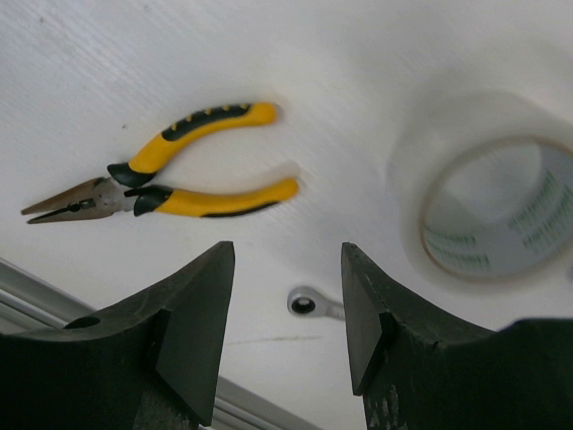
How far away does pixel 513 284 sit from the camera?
0.664 ft

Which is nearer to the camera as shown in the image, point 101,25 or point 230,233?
point 101,25

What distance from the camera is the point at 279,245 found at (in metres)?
0.250

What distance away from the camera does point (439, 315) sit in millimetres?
81

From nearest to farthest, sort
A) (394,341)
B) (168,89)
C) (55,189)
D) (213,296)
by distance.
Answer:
(394,341), (213,296), (168,89), (55,189)

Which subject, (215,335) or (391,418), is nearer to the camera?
(391,418)

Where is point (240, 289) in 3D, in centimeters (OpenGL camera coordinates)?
(-3.1, -5.0, -27.1)

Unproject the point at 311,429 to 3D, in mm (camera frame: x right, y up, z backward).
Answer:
(23, -193, -362)

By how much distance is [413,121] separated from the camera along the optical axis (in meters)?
0.203

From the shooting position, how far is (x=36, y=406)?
4.8cm

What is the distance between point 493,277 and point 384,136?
0.094 metres

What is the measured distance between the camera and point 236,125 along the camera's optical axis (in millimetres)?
198

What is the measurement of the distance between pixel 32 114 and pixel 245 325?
186 mm

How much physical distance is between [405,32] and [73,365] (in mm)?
186

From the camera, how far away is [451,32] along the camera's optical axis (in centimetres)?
18.0

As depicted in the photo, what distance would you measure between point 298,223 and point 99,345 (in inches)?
7.43

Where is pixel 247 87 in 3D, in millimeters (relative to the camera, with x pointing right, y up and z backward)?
(-19, 64, -199)

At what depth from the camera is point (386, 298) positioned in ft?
0.297

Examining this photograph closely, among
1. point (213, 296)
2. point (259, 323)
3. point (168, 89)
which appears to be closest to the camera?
point (213, 296)

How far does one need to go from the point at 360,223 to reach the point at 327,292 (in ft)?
0.194

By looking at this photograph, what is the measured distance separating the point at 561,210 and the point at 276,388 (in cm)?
24.4

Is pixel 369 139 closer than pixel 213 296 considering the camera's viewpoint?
No

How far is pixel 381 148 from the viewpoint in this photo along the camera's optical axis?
0.697 feet
